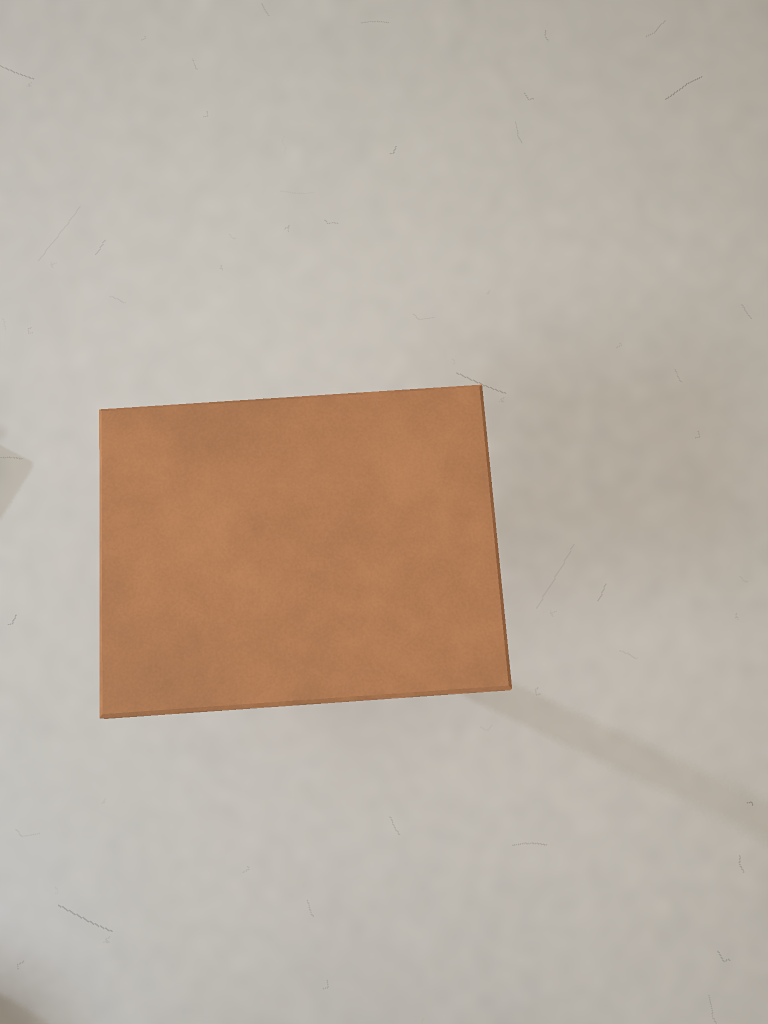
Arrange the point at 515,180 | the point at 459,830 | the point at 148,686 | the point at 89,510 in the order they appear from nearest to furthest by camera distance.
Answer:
the point at 148,686 < the point at 459,830 < the point at 89,510 < the point at 515,180

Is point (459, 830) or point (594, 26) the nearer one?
point (459, 830)

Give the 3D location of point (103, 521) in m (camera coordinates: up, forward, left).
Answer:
(-0.003, 0.282, 0.080)

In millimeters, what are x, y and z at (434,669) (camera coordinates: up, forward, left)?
(-44, 273, -14)

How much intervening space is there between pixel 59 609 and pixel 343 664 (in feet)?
0.65

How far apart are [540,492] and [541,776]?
122 mm

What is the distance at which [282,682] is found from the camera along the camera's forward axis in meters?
0.27

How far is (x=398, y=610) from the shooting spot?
276 millimetres

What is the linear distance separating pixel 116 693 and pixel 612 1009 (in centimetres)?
24.8

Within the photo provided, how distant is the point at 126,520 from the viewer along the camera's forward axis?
0.28 m

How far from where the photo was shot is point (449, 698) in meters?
0.42

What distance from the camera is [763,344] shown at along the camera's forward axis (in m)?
0.45

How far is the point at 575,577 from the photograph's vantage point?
42.8cm

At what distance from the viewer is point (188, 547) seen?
11.04 inches

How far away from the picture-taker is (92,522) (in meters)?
0.43

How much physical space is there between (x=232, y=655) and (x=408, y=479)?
0.07m

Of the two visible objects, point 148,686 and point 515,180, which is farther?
point 515,180

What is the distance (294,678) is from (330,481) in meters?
0.06

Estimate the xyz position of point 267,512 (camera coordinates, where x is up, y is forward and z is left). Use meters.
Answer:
(0.000, 0.283, 0.033)

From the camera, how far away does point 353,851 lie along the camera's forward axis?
0.40 m

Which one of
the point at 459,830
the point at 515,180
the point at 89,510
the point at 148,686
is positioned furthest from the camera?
the point at 515,180
